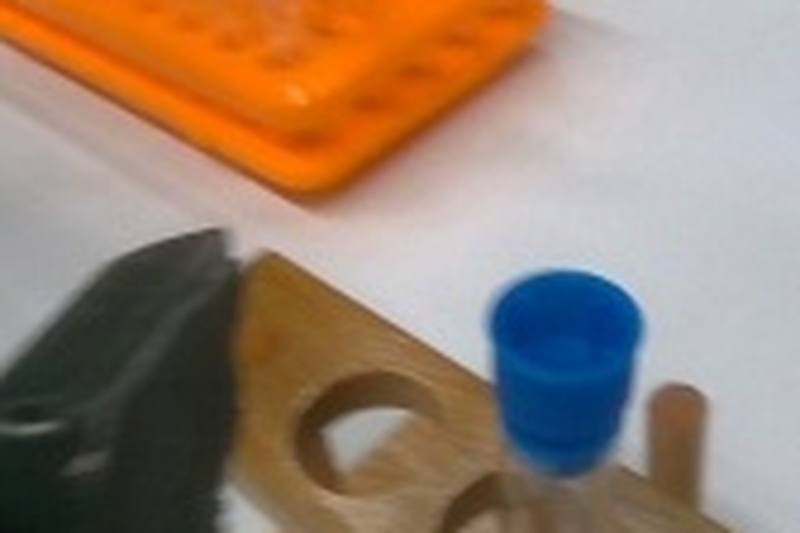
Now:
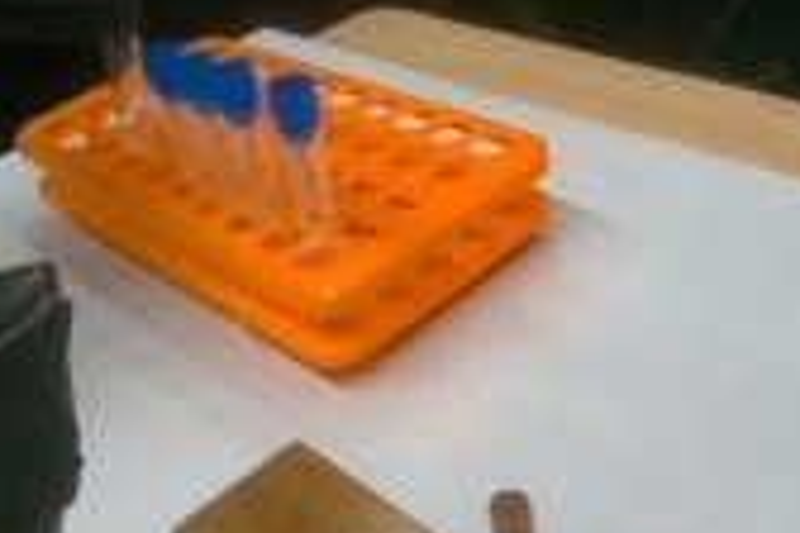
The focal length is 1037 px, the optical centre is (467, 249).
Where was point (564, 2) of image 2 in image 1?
out of view
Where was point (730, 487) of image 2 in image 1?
[771, 320]
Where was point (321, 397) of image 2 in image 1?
[290, 223]
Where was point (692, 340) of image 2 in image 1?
[718, 159]
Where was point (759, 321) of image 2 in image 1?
[794, 138]
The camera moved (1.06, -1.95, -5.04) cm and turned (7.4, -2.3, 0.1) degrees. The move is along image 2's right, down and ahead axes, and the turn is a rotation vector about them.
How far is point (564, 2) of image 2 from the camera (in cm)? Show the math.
Match in image 1: out of view, so can't triangulate
Depth: about 175.3 cm
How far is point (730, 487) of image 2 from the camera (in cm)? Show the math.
Match in image 1: (771, 320)
Lens distortion: small
With the camera's turn undone = (771, 320) rotated by (-7.4, 2.3, -0.1) degrees = (823, 458)
Shift in x = 823 - 730 = 93 px
Pixels from centre = 823 - 467 = 356 px
Depth = (focal length * move right - pixels from centre * move ahead) / shift = (1037 * 1.06 - 356 * (-5.04)) / 93 = (1099.22 - (-1794.24)) / 93 = 2893.46 / 93 = 31.1 cm
